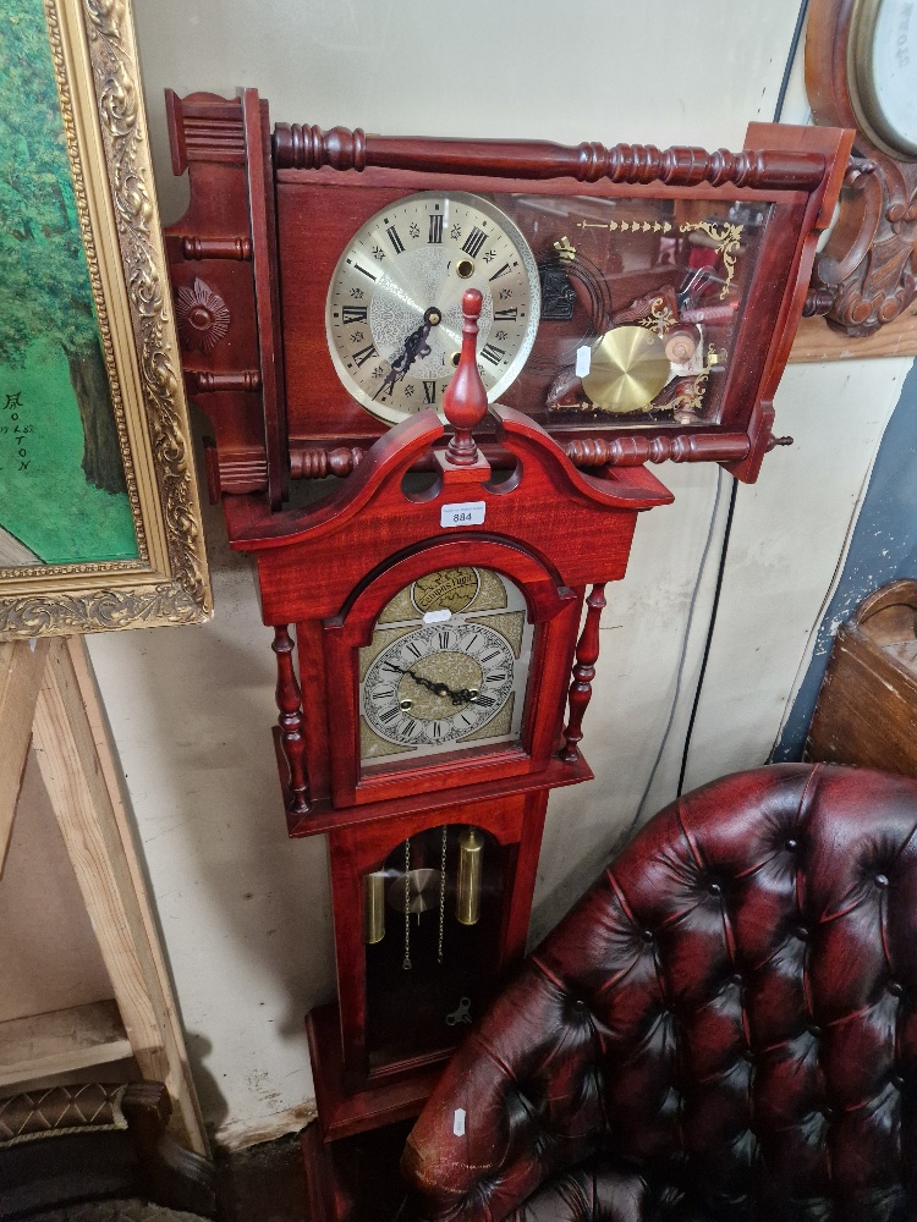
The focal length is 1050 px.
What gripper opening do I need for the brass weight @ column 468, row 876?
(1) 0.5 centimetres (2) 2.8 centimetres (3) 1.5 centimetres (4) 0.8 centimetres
(2)

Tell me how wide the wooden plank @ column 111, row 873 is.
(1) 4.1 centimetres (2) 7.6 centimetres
(2)

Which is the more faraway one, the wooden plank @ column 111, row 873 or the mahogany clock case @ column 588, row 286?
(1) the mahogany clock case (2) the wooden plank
(2)

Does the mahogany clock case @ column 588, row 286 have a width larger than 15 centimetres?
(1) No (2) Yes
(2)

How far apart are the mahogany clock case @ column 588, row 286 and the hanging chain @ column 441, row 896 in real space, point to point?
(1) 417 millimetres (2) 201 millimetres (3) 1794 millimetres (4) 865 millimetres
(4)

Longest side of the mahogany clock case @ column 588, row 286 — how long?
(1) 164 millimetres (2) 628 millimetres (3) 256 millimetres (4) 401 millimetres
(2)

